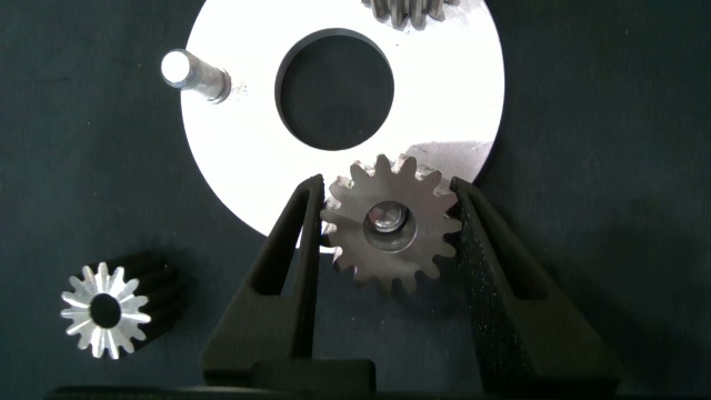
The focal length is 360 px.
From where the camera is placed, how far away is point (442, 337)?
160 mm

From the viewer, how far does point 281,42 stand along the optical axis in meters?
0.153

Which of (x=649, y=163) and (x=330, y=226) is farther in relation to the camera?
(x=649, y=163)

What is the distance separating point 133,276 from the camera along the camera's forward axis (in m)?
0.152

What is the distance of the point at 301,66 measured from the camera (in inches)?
6.27

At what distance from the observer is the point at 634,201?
0.486 feet

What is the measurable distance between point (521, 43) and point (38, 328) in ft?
0.879

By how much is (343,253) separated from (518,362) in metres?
0.055

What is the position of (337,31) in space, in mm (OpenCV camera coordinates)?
(-8, -72, 154)

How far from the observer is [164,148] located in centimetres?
16.8

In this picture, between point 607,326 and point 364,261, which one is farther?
point 607,326

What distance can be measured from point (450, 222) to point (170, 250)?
0.134m

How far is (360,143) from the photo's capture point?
0.514 ft

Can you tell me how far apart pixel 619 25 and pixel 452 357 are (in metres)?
0.156

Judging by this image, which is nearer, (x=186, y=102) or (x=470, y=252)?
(x=470, y=252)

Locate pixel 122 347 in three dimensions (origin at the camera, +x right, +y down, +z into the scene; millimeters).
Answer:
(-99, 63, 153)

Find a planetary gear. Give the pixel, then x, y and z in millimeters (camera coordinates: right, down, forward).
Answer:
(391, 222), at (12, 8, 119)

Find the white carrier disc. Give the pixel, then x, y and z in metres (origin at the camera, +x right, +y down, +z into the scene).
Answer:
[450,83], at (0.039, -0.047, 0.146)

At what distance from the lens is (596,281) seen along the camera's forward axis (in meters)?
0.152
